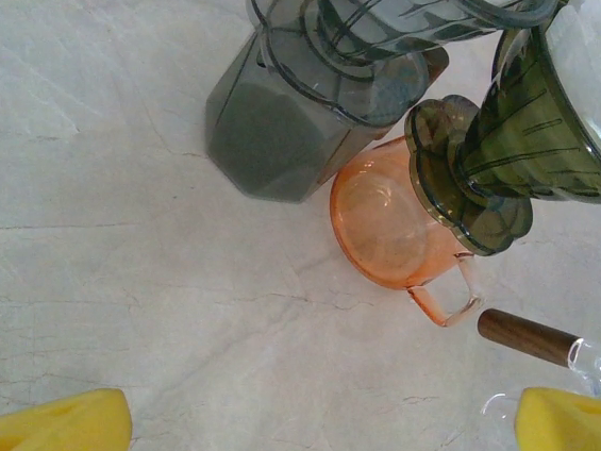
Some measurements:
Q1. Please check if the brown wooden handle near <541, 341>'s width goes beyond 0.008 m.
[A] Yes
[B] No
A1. [A]

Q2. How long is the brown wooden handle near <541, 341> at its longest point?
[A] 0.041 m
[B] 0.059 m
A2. [B]

